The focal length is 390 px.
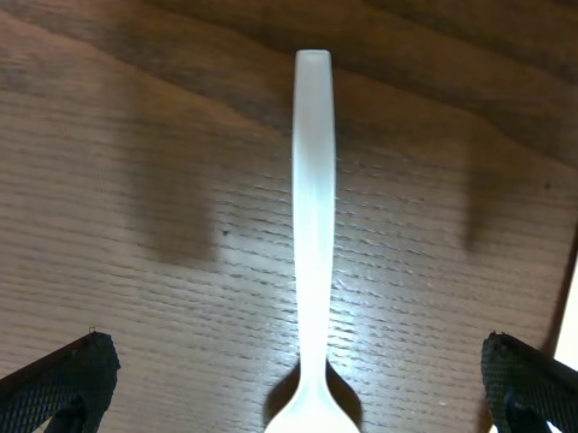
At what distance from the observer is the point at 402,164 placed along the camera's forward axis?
106mm

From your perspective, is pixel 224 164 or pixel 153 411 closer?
pixel 224 164

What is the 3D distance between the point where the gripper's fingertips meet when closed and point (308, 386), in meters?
0.044

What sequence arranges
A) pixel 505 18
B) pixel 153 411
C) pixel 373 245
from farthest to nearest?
pixel 153 411, pixel 373 245, pixel 505 18

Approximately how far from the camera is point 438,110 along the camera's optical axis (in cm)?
10.1

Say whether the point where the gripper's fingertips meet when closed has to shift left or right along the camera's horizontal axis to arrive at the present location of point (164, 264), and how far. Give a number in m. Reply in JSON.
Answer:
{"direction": "left", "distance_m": 0.039}

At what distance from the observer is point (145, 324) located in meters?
0.131

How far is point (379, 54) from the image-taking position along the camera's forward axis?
3.82 inches

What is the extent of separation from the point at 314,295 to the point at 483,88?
74 mm

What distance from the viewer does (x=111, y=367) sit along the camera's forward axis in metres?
0.096

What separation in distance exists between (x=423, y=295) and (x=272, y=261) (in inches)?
1.88

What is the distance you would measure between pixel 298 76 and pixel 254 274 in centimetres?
5.9

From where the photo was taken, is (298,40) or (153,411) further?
(153,411)

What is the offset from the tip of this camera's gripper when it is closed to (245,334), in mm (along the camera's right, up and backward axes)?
(-15, -5, -34)

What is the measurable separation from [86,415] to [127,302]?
0.152ft

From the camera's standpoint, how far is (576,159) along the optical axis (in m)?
0.103

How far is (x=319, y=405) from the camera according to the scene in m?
0.134

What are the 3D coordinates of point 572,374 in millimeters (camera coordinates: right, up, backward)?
(50, -28, -68)

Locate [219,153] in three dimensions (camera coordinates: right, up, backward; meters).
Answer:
(-0.019, 0.017, -0.109)

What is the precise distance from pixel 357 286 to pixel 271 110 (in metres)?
0.059

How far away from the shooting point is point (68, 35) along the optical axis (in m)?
0.100

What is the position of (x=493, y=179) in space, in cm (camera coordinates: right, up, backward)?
(5.6, 1.0, -10.6)

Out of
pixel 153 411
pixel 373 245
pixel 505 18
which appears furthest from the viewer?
pixel 153 411

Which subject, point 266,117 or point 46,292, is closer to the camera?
point 266,117

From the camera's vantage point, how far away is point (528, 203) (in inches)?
4.25

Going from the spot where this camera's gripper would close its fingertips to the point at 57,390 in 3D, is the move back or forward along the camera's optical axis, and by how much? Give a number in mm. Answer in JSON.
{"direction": "back", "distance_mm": 20}

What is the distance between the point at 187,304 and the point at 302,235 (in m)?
0.045
